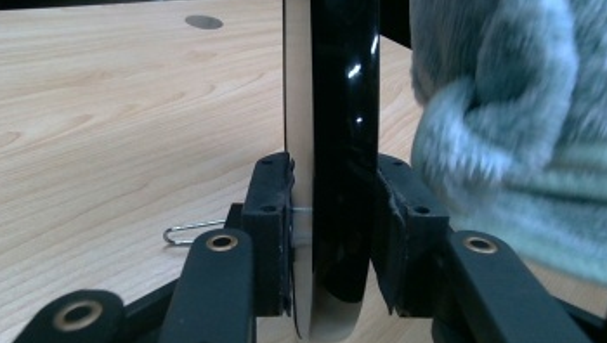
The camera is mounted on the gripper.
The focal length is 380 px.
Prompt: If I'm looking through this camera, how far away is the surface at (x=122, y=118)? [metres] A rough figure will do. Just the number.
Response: 0.30

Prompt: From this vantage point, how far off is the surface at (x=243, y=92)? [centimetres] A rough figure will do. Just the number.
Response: 37

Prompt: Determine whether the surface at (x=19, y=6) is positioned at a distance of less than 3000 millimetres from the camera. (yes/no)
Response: yes

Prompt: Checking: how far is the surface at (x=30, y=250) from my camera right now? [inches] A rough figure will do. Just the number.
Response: 8

